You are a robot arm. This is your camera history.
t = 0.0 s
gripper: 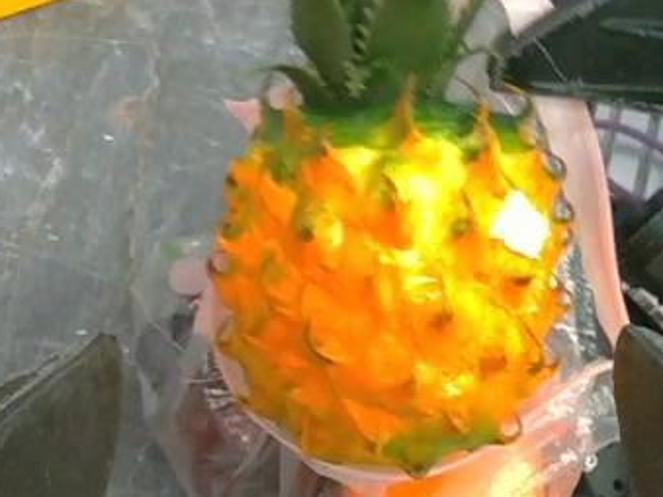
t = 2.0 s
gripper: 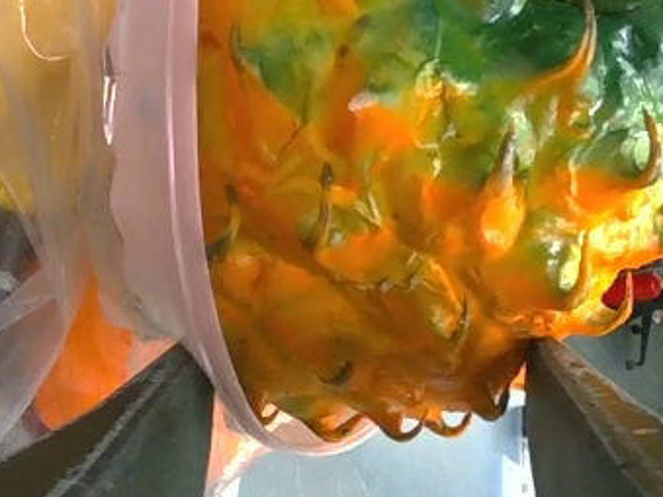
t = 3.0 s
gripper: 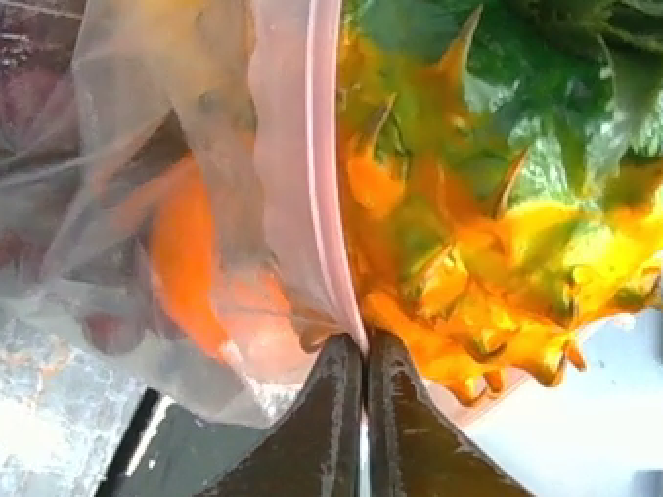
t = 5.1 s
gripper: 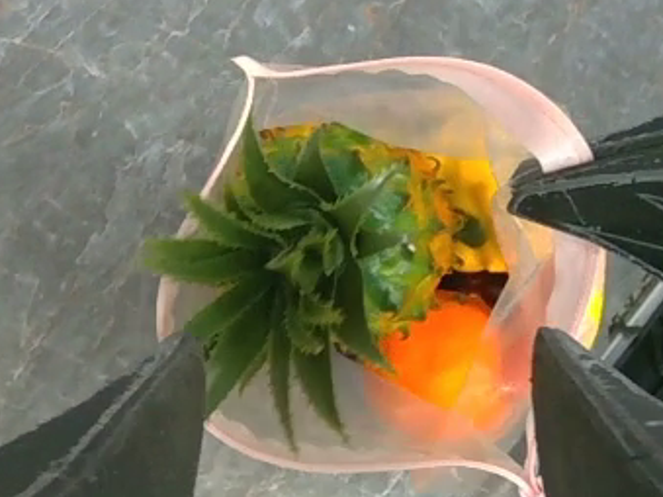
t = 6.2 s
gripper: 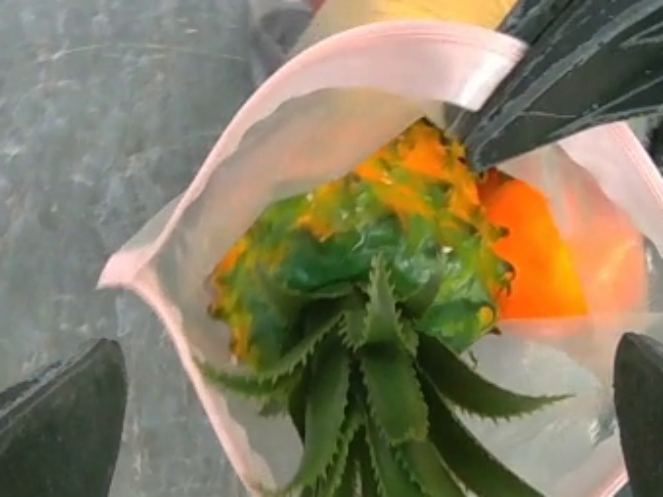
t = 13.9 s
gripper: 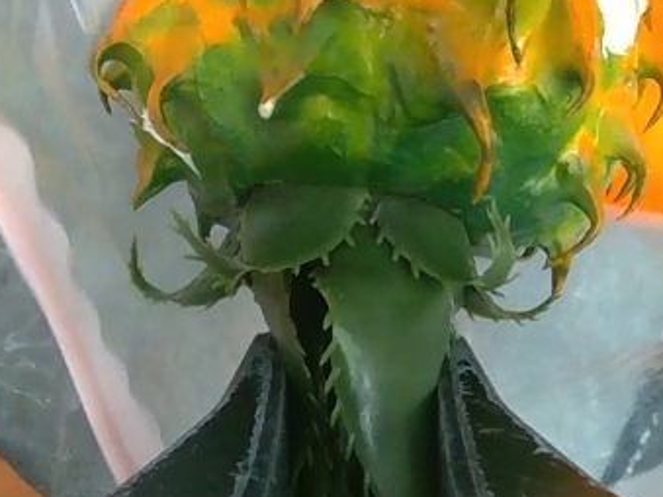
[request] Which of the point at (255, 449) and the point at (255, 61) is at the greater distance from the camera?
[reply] the point at (255, 61)
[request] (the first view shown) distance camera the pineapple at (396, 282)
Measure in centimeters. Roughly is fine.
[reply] 20 centimeters
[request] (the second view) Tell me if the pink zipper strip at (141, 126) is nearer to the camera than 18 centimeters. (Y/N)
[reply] Y
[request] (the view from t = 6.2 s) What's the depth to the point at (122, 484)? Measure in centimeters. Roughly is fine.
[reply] 42 centimeters
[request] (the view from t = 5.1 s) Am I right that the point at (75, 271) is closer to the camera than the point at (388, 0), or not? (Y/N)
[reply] Y
